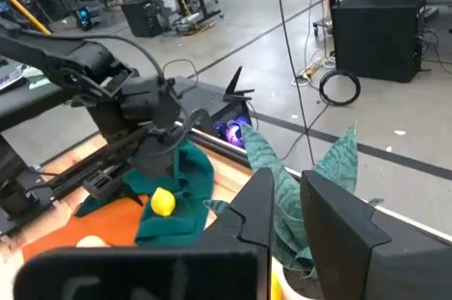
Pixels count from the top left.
<question>How wide does the hand have to open to take the yellow fruit at (162,199)? Give it in cm. Leave out the unit.</question>
<answer>4.7</answer>
<question>What is the depth value of the orange-brown cloth at (113,222)? Give it in cm. Leave out the unit.</question>
<answer>59.0</answer>
